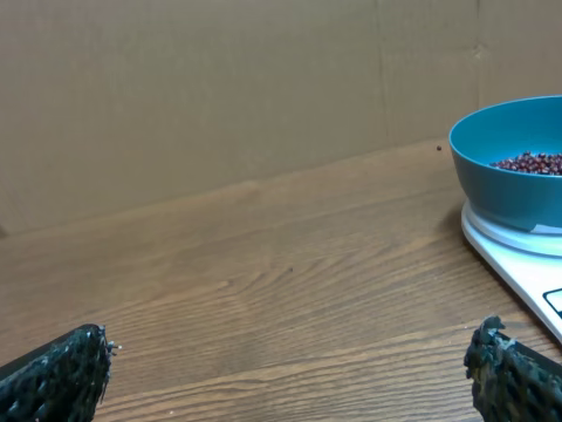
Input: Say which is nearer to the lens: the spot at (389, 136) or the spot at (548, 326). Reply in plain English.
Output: The nearer one is the spot at (548, 326).
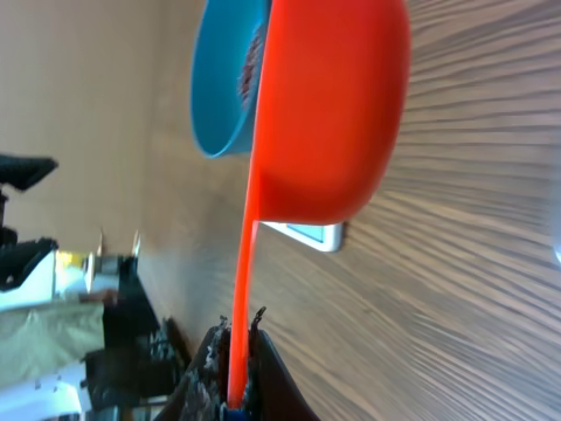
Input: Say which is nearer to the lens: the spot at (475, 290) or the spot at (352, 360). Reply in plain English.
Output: The nearer one is the spot at (475, 290).
